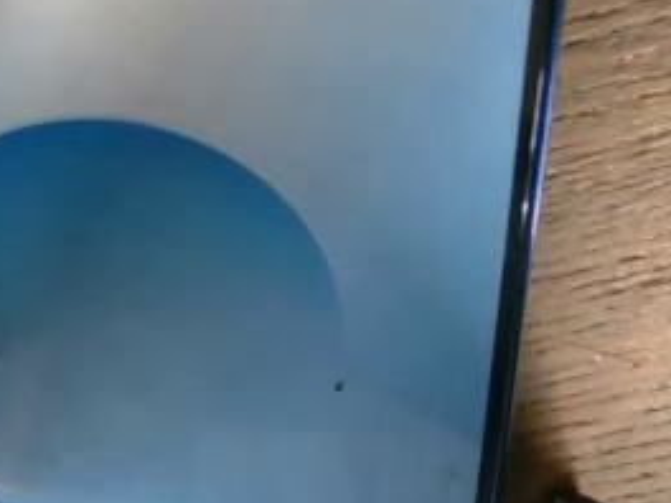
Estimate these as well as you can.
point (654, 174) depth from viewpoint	8cm
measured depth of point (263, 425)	8cm
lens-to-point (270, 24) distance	6cm
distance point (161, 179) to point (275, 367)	2cm
